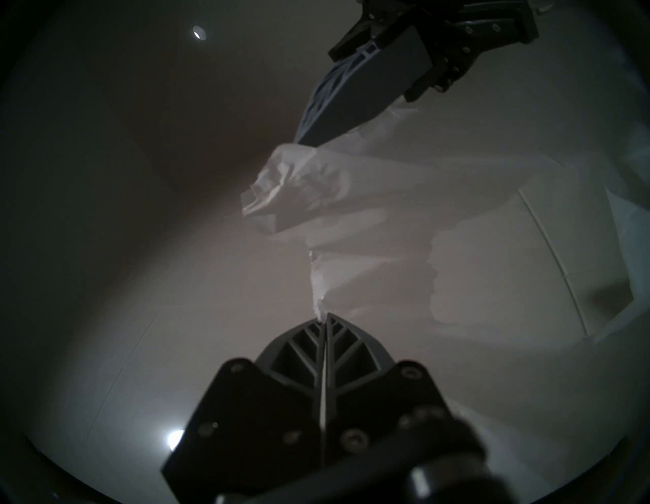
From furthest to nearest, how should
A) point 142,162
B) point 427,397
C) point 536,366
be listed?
1. point 142,162
2. point 536,366
3. point 427,397

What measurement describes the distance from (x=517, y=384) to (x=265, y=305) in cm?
27.7

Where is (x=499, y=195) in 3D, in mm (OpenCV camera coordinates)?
(222, -73, 290)

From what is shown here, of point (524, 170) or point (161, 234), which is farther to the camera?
point (161, 234)

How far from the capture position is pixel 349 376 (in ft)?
0.279

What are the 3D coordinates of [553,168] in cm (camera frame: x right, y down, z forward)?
(31.2, -11.6, 28.1)

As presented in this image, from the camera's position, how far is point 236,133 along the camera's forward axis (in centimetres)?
96.3

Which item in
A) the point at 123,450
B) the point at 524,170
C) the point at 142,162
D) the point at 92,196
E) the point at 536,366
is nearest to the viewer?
the point at 536,366

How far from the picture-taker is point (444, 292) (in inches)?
9.12

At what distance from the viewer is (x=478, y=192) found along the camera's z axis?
0.312 metres

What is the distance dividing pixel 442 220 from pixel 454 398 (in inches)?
8.18

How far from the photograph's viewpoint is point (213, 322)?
0.341 meters

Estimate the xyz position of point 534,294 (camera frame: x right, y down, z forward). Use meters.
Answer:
(0.182, 0.036, 0.190)

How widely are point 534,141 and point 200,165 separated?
1175 millimetres

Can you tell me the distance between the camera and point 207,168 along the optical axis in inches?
42.00

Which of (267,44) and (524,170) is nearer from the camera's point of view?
(524,170)

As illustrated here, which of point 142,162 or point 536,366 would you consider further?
point 142,162

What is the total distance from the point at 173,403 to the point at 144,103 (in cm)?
116.5

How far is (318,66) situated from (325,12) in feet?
0.557

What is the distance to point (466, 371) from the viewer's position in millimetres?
175

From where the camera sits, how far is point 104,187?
852 millimetres

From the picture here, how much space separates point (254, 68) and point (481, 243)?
3.048ft

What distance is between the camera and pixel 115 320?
485mm
